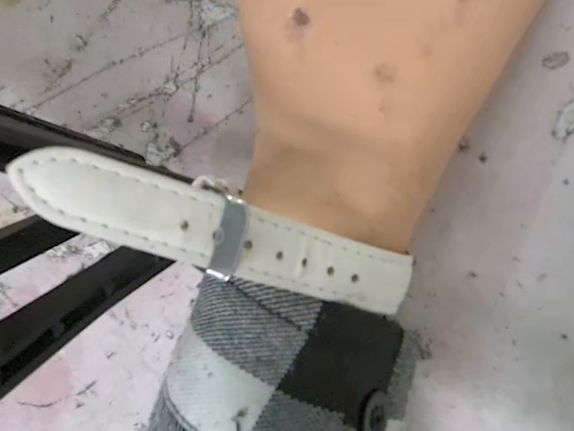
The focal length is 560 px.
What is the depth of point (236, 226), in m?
0.11
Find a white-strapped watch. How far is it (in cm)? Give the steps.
Position in the image: (284, 251)
Edge pixels: (10, 163), (407, 289)
Apparent span = sqrt((407 - 10)^2 + (289 - 163)^2) = 417 px
True span: about 9.5 cm
Distance from the camera = focal length * true span / apparent span = 560 * 9.5 / 417 = 12.8 cm
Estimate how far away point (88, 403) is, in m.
0.23
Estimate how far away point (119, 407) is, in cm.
21.8
